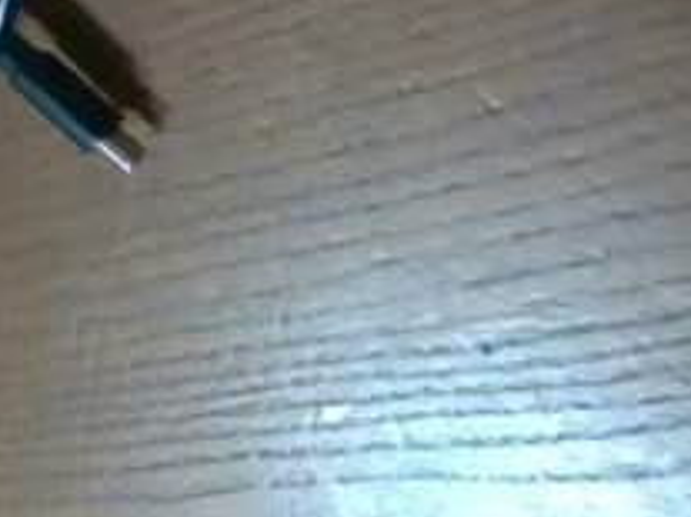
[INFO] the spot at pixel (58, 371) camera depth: 204 millimetres
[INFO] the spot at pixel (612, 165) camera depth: 173 millimetres
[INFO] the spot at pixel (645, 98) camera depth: 169 millimetres
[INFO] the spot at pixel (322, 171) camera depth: 182 millimetres
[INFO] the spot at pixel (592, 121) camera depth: 172 millimetres
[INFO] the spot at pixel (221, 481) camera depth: 203 millimetres
